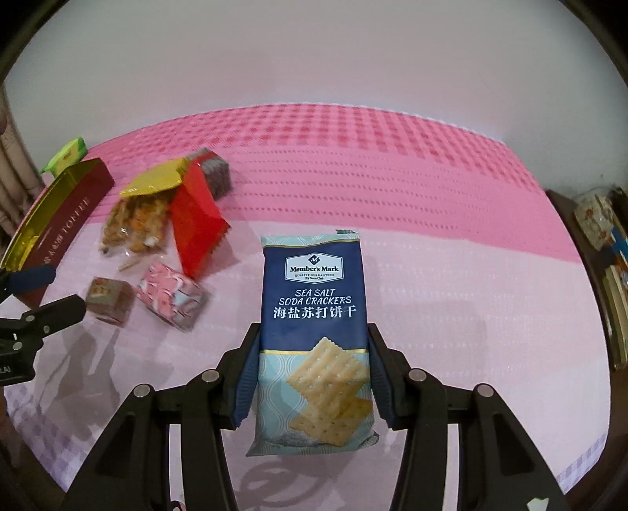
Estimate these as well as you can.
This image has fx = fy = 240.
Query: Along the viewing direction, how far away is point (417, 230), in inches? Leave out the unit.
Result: 7.7
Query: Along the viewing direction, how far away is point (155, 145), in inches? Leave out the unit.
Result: 12.4
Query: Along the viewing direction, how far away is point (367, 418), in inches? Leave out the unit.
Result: 3.4
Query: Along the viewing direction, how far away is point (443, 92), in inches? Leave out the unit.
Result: 11.9
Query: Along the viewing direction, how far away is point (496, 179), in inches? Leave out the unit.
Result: 10.0
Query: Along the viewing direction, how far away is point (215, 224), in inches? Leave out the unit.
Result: 5.9
